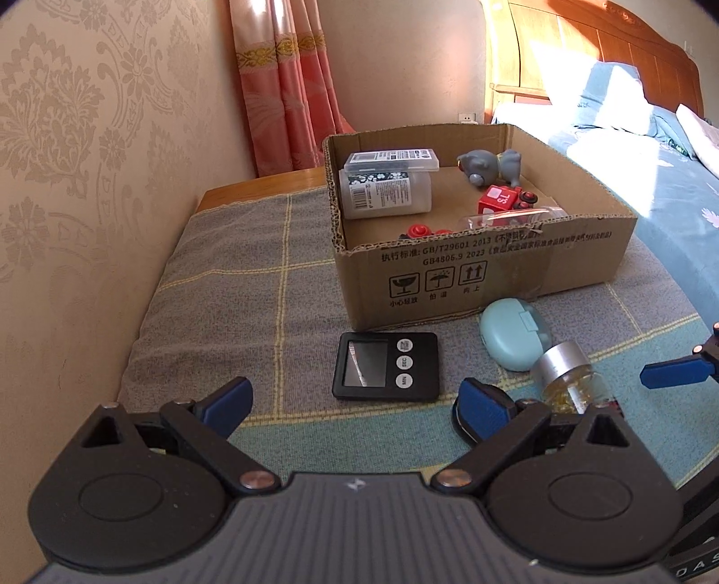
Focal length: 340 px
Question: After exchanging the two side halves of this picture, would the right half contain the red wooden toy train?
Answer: No

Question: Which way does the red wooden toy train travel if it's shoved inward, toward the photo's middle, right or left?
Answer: Left

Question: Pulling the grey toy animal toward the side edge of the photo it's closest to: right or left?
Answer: Right

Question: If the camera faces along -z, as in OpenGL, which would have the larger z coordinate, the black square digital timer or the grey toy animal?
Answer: The black square digital timer

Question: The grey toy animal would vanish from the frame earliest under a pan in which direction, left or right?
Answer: Left

